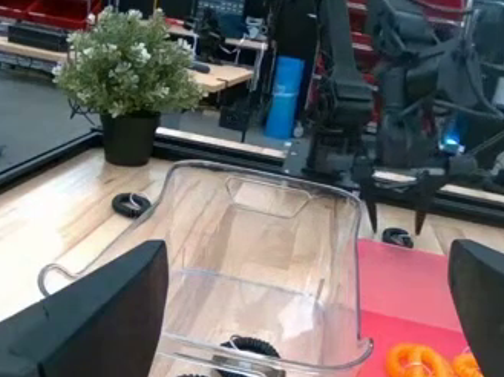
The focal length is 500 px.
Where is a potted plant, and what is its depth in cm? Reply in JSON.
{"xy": [126, 81], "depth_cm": 66.0}
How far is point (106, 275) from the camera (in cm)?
8.5
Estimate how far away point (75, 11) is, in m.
4.11
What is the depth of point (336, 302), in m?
0.40
